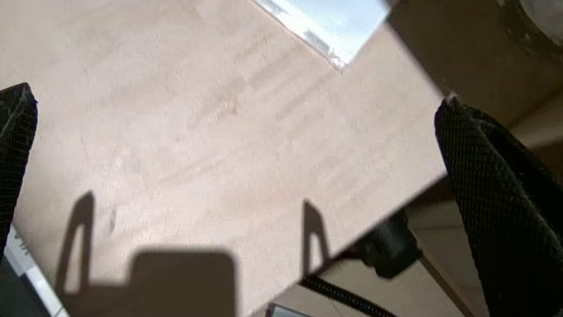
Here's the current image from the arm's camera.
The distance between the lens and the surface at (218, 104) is 0.269 meters.
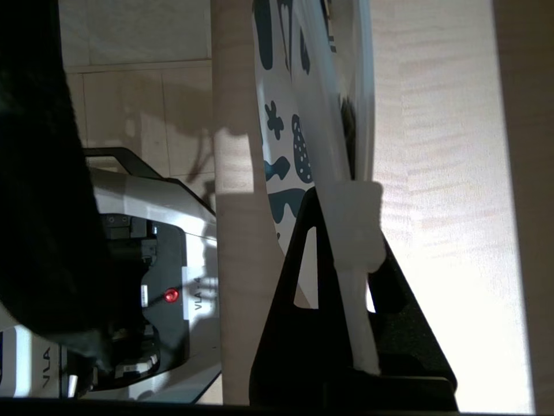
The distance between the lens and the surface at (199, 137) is 1.048 meters.
